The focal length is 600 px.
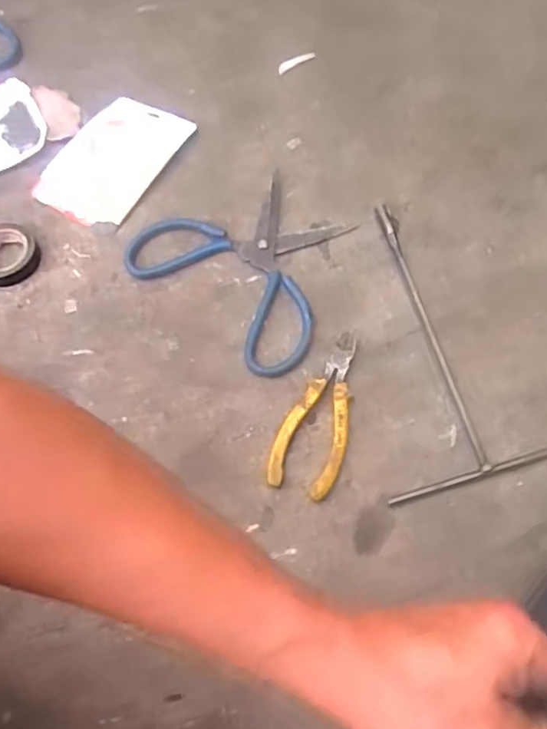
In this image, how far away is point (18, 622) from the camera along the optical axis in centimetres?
49.0

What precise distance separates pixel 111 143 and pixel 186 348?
0.259 metres

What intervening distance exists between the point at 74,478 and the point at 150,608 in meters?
0.057

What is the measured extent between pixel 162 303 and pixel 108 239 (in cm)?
9.5

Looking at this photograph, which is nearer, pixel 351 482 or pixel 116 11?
pixel 351 482

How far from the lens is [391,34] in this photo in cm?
69.8

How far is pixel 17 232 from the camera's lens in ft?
2.057

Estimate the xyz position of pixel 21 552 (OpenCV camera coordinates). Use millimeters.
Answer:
(-87, 66, 213)

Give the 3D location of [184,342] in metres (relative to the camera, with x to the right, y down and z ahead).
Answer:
(-0.081, -0.020, 0.565)

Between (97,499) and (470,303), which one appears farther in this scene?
(470,303)

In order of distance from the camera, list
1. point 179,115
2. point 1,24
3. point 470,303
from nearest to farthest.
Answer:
point 470,303 < point 179,115 < point 1,24

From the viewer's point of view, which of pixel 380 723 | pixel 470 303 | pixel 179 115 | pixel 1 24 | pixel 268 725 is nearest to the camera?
pixel 380 723

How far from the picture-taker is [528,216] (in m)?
0.596

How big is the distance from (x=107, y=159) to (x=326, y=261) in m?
0.264

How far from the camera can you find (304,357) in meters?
0.556

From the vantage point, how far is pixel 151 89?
70.0 centimetres

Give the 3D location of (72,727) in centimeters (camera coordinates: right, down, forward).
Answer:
(-15.4, 28.0, 46.2)

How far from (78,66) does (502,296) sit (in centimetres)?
53.6

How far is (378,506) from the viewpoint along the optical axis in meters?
0.496

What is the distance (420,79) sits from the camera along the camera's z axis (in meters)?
0.664

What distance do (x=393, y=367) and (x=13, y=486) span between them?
39.0 centimetres

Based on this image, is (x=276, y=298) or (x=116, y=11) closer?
(x=276, y=298)

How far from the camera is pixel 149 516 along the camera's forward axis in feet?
0.728
